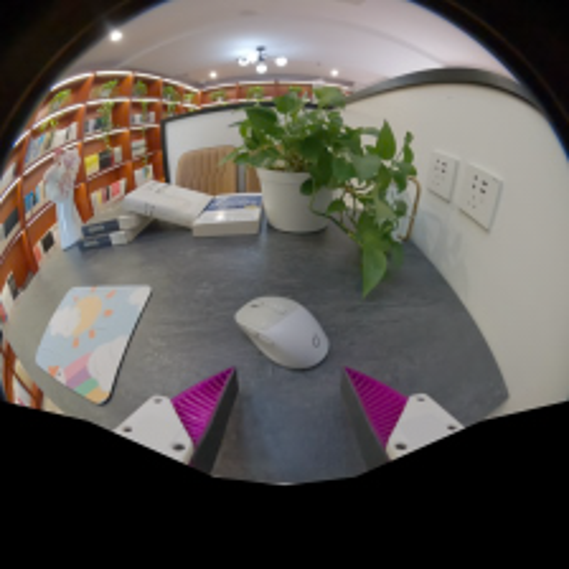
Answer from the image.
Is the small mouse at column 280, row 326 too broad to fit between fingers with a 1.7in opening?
Yes.
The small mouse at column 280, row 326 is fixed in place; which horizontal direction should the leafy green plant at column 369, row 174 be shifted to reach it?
left
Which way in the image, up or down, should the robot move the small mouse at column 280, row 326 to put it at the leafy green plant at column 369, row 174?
up
